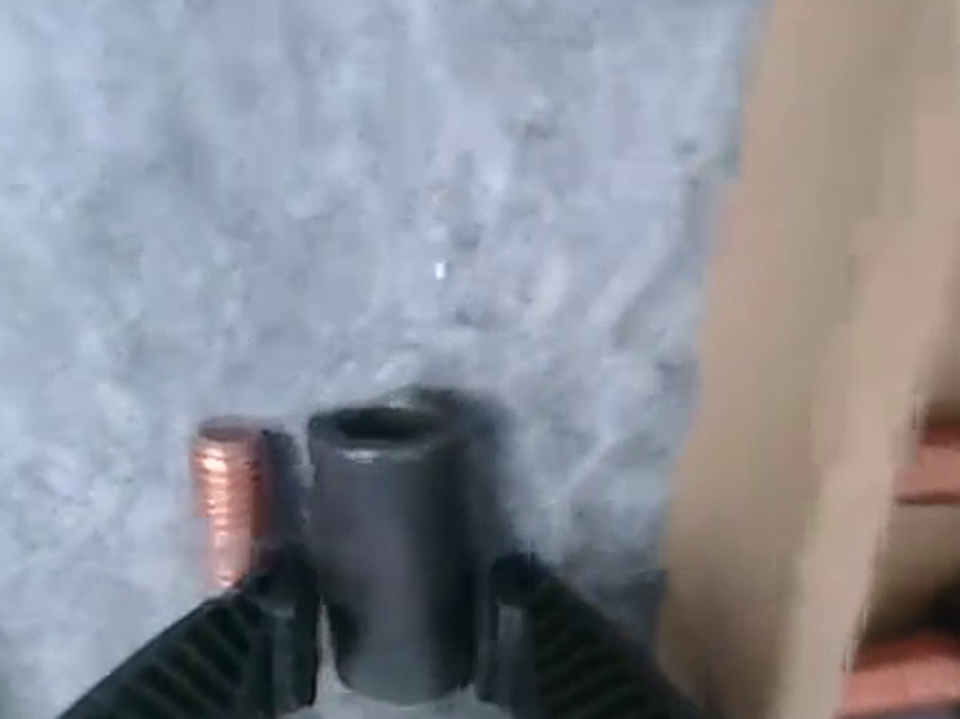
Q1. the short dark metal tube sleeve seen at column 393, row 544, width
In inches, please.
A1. The short dark metal tube sleeve seen at column 393, row 544: about 0.7 inches.

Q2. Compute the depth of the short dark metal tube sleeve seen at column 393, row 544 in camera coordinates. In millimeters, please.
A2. It's roughly 109 millimeters from the lens.

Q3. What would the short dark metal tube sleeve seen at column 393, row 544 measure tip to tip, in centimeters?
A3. My estimate is 3.5 centimeters.

